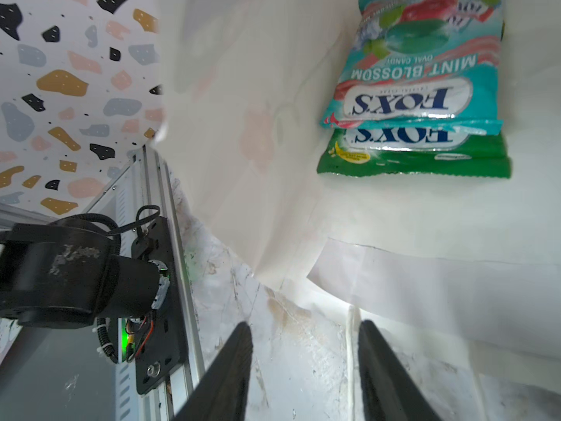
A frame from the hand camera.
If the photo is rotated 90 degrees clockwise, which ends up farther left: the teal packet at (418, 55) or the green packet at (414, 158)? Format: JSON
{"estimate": "the green packet"}

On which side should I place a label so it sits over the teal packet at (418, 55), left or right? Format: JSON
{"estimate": "right"}

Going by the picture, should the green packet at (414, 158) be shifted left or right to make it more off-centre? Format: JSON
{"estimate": "right"}

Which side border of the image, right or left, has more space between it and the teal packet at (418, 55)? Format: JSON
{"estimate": "left"}

